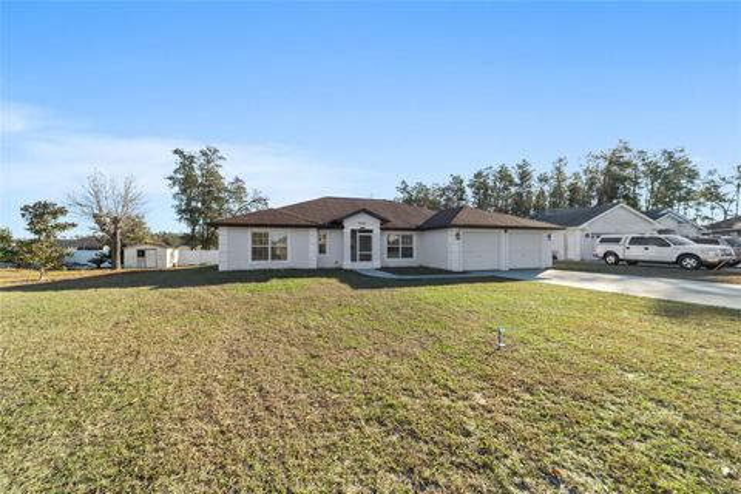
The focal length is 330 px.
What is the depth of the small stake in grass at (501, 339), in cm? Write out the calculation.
Endpoints: (500, 326), (500, 349)
Physical size: about 35.7 cm
Apparent size = 349 - 326 = 23 px
Distance = focal length * physical size / apparent size = 330 * 35.7 / 23 = 512.2 cm
